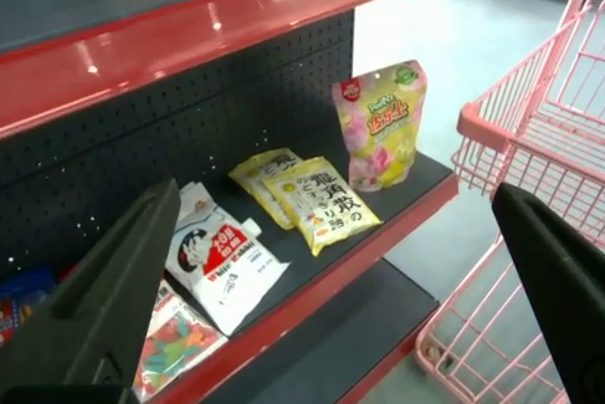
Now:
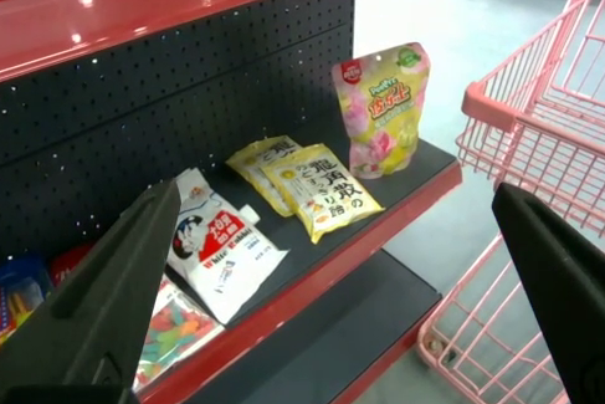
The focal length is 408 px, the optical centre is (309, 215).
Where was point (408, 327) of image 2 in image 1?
[406, 334]
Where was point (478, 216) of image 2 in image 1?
[476, 222]
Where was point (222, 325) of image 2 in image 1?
[226, 336]
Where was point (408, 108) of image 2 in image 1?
[405, 124]
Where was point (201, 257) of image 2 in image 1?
[206, 270]
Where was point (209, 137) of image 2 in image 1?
[212, 151]
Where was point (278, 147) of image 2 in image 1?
[280, 160]
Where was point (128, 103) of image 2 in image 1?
[135, 121]
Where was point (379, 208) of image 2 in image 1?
[377, 221]
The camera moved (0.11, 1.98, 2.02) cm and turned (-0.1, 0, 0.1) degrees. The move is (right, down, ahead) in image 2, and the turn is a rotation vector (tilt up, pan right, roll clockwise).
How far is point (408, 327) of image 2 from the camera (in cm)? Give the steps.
Same point in image 1: (406, 334)
Lens distortion: small
With the camera's turn undone = (406, 334) rotated by (0.1, 0, -0.1) degrees = (406, 333)
Shift in y = 333 - 327 = 6 px, too small to triangulate
Depth by eye ≈ 90.4 cm
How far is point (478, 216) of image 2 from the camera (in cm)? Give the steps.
Same point in image 1: (476, 222)
Lens distortion: small
With the camera's turn undone = (476, 222) rotated by (0.1, 0, -0.1) degrees = (476, 221)
Shift in y = 221 - 216 = 5 px, too small to triangulate
Depth by eye ≈ 125.9 cm
